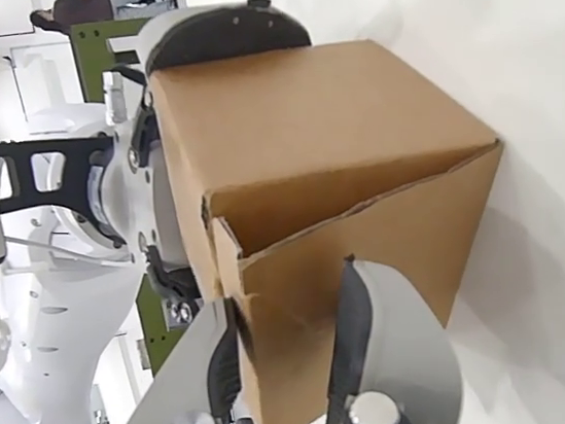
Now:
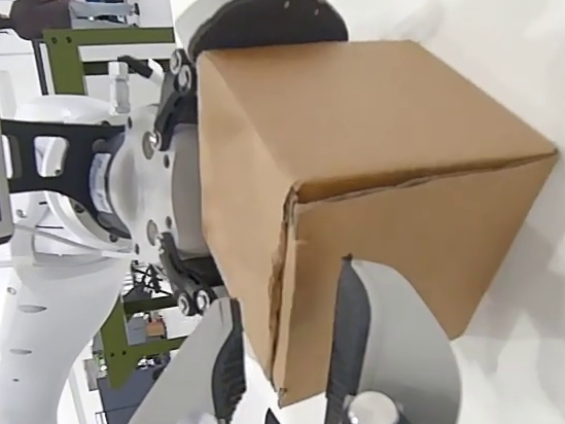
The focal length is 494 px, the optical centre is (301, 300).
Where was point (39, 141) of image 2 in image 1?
[36, 158]
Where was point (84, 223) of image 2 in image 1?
[88, 233]
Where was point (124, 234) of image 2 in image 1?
[123, 242]
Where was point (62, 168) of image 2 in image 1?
[61, 181]
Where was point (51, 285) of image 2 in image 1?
[70, 287]
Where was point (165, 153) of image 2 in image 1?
[145, 169]
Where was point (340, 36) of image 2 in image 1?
[300, 42]
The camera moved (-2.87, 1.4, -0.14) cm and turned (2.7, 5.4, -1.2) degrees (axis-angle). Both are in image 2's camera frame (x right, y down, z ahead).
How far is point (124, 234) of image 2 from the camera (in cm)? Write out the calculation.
Same point in image 1: (123, 242)
Lens distortion: small
Corrected for the turn = (123, 242) rotated by (-2.7, -5.4, 1.2) degrees = (70, 259)
Parallax in x = 70 - 124 = -54 px
Pixels from centre = 70 - 301 = -231 px
Depth = (focal length * move right - pixels from centre * move ahead) / parallax = (494 * (-2.87) - (-231) * (-0.14)) / (-54) = (-1417.78 - 32.34) / (-54) = -1450.12 / (-54) = 26.9 cm
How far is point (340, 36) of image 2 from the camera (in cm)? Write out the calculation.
Same point in image 1: (300, 42)
Lens distortion: small
Corrected for the turn = (300, 42) rotated by (-2.7, -5.4, 1.2) degrees = (259, 70)
Parallax in x = 259 - 340 = -81 px
Pixels from centre = 259 - 301 = -42 px
Depth = (focal length * move right - pixels from centre * move ahead) / parallax = (494 * (-2.87) - (-42) * (-0.14)) / (-81) = (-1417.78 - 5.88) / (-81) = -1423.66 / (-81) = 17.6 cm
